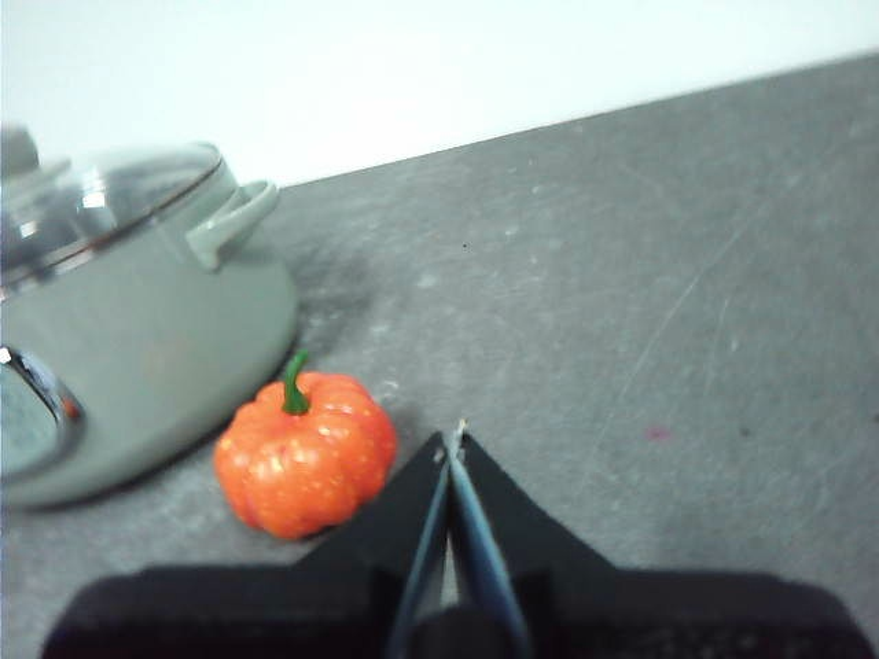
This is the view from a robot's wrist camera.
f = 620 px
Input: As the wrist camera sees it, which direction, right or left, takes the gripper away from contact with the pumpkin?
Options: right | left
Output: right
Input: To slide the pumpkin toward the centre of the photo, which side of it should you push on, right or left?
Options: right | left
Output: left
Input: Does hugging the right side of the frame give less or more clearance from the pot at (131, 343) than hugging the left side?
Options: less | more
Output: more
